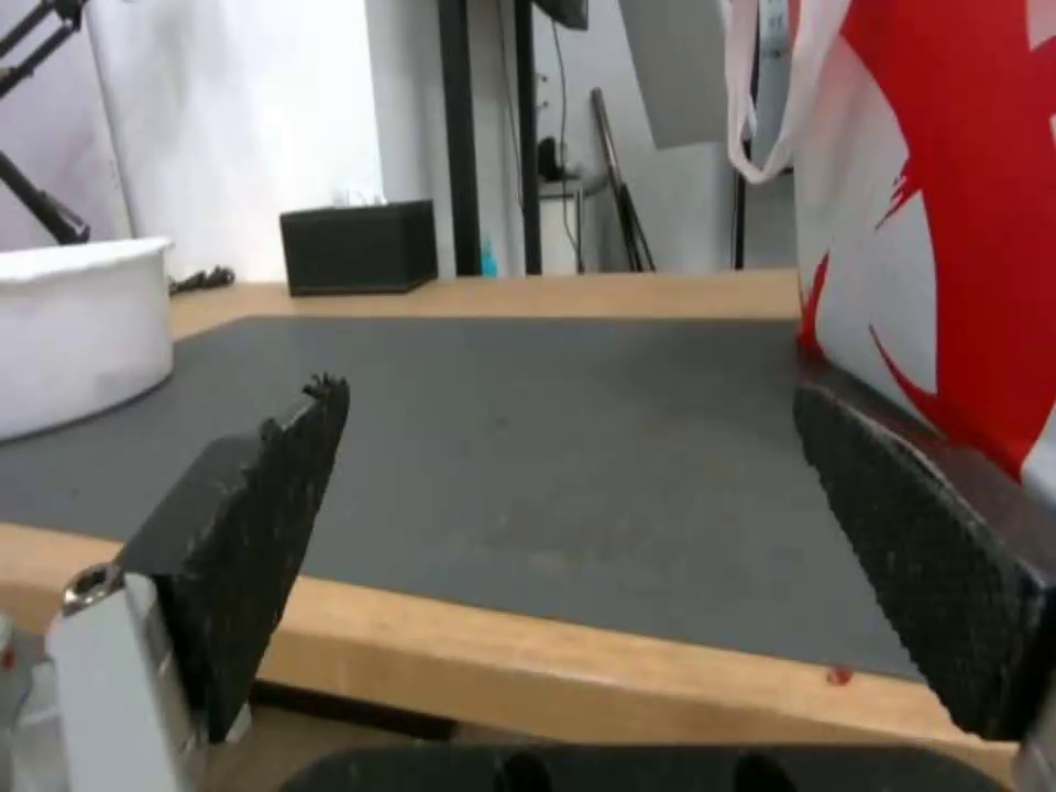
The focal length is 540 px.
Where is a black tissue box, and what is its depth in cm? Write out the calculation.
Pixel: (342, 249)
Edge pixels: (285, 255), (435, 245)
Span in pixels = √((435 - 285)² + (255 - 245)²) = 150 px
Physical span ≈ 22.6 cm
Depth = focal length · physical span / span in pixels = 540 · 22.6 / 150 = 81.4 cm
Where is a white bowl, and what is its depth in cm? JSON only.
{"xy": [86, 337], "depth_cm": 41.7}
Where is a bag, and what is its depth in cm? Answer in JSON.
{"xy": [919, 128], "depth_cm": 24.3}
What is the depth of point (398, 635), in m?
0.231
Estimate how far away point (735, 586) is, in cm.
23.3
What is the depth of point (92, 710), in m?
0.059
